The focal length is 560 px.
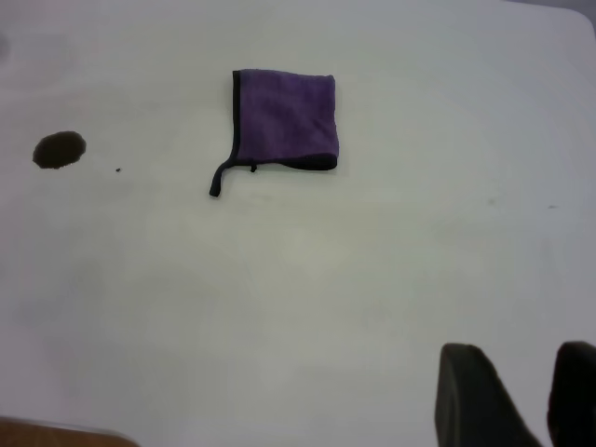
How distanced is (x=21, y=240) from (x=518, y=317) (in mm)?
451

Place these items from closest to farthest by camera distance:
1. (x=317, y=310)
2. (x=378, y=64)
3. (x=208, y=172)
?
(x=317, y=310) → (x=208, y=172) → (x=378, y=64)

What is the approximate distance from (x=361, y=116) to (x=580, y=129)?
23.3cm

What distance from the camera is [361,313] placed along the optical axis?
0.499 meters

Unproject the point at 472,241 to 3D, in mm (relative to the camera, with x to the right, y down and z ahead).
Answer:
(170, 13, 538)

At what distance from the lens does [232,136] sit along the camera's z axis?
59.1 centimetres

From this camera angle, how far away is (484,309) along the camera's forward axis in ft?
1.656

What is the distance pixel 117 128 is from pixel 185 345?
249 millimetres

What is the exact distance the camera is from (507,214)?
555 mm

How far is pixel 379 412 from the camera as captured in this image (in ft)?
1.501

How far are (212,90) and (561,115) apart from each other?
379mm

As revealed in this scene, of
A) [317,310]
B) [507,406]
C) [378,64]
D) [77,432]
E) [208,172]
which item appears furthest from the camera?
[378,64]

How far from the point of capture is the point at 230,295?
0.503 metres

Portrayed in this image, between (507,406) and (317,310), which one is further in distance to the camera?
(317,310)

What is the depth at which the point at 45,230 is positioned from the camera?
52.8cm

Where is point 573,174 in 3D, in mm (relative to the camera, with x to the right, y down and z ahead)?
(284, -55, 581)

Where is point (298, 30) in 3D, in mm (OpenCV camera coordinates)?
(7, -234, 672)

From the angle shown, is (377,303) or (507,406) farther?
(377,303)

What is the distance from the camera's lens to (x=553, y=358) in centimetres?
48.5

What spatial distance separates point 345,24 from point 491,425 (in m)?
0.650

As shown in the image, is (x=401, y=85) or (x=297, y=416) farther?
(x=401, y=85)

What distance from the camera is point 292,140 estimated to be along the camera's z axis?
57.9 cm

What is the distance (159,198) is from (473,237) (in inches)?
11.93
